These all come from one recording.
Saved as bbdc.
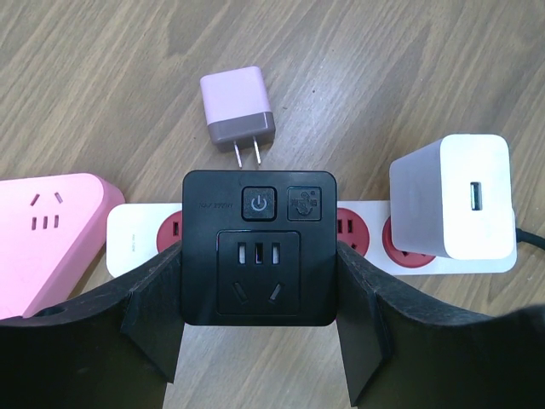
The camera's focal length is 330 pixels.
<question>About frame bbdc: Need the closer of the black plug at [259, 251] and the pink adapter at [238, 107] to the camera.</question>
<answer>black plug</answer>
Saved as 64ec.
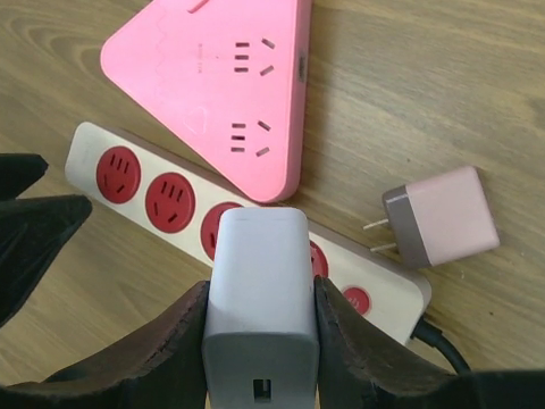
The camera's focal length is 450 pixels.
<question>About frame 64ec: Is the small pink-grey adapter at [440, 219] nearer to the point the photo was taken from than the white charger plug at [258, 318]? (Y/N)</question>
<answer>N</answer>
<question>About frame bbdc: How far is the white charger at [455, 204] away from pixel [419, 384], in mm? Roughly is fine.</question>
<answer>99</answer>
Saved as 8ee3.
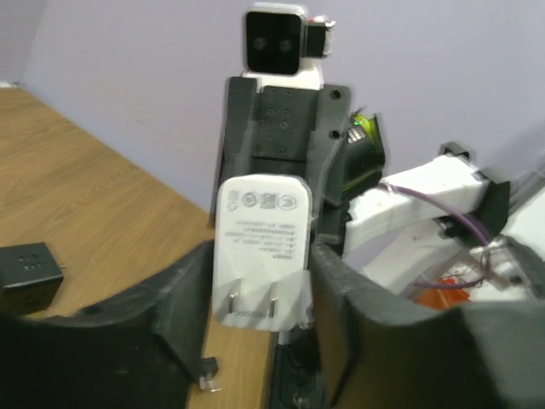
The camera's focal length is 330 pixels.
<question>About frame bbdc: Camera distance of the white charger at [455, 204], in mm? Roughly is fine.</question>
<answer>141</answer>
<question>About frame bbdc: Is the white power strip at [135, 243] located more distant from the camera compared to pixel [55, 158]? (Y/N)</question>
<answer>N</answer>
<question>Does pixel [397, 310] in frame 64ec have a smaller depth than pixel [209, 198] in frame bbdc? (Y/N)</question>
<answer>N</answer>
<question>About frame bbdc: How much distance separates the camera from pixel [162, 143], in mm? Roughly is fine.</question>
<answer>227</answer>
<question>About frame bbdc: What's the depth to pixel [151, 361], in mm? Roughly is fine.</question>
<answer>97</answer>
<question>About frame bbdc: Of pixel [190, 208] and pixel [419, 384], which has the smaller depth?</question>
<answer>pixel [419, 384]</answer>
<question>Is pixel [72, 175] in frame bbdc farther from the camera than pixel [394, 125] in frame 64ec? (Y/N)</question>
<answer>N</answer>
